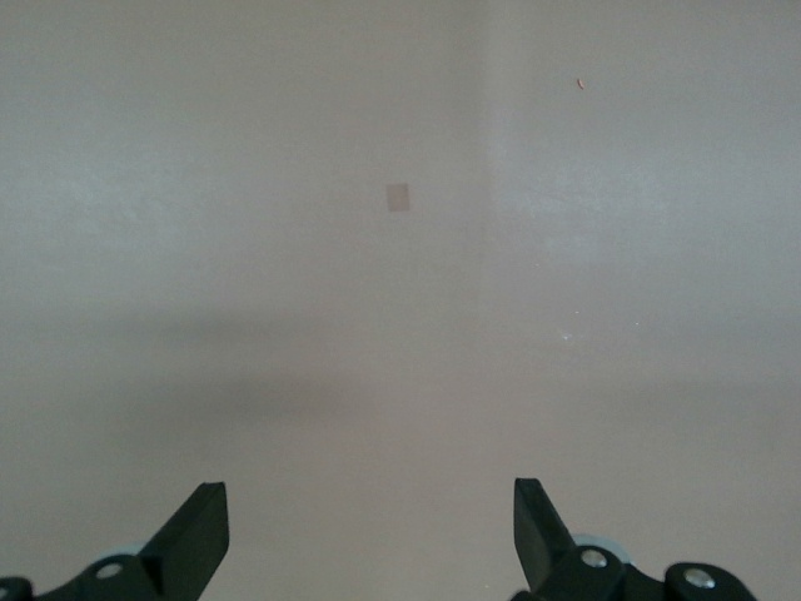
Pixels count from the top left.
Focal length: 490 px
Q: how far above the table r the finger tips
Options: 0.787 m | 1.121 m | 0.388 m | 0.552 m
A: 0.388 m
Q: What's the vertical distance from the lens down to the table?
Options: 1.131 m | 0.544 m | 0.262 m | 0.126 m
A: 0.544 m
